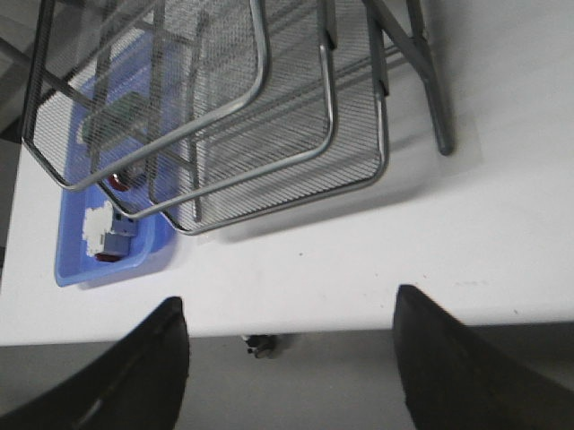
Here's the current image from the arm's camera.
**How much farther from the viewer is pixel [239, 186] than pixel [425, 246]? Round it.**
12 cm

**How far back from the lens is the rack near [270, 134]? Round it.**
40 cm

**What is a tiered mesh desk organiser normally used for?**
Holding papers and documents

**Q: distance between pixel [425, 246] and pixel [289, 170]? Round it.**
13 cm

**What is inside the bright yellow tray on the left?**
The tray is blue, not yellow.

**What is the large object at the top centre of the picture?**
It is a metal mesh rack with several tiers.

**If you stretched a string from the rack near [270, 134] straight to pixel [194, 289], how long would it be? Round it.**
17 cm

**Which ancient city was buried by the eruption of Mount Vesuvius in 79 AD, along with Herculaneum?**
The Roman city of Pompeii was buried by that eruption.

